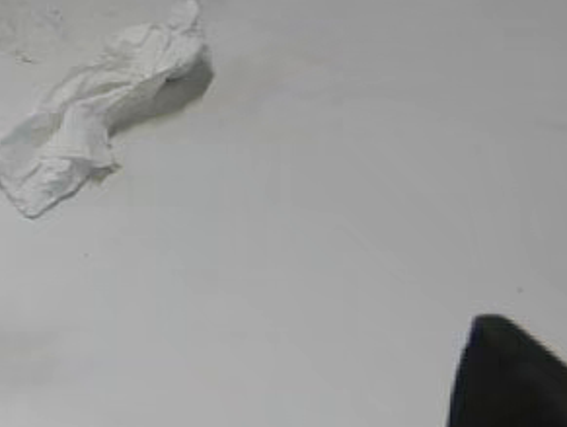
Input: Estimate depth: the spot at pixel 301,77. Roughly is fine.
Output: 47 centimeters
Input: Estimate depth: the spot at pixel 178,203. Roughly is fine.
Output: 41 centimeters
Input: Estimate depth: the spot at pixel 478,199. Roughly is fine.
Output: 44 centimeters
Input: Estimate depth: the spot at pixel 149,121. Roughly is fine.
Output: 44 centimeters
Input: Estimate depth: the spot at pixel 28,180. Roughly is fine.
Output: 41 centimeters
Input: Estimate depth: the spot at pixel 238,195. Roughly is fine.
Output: 42 centimeters
